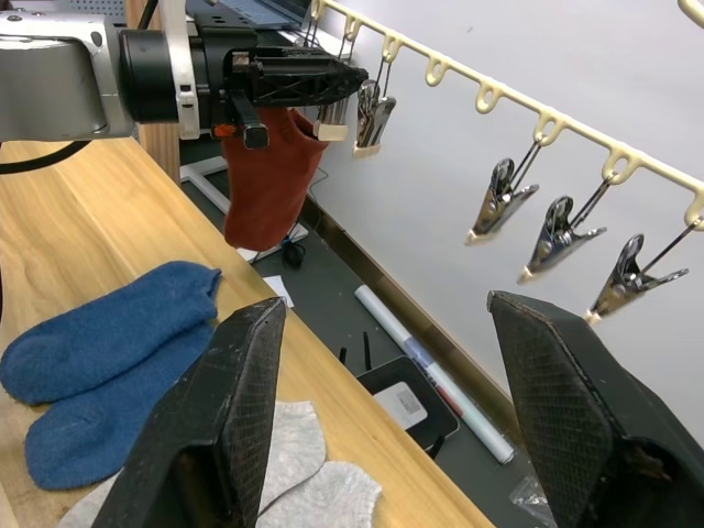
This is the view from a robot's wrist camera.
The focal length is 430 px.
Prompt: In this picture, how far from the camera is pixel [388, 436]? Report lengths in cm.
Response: The camera is 37.8 centimeters from pixel [388, 436].

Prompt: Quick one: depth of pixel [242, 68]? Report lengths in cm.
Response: Approximately 24.3 centimeters.

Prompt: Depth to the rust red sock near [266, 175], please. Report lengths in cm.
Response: Its depth is about 35.5 centimeters.

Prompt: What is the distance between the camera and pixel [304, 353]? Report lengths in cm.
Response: 41.8 centimeters, roughly.

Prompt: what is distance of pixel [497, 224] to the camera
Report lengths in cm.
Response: About 29.2 centimeters from the camera.

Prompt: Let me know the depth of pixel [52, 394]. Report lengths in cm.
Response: The camera is 32.4 centimeters from pixel [52, 394].

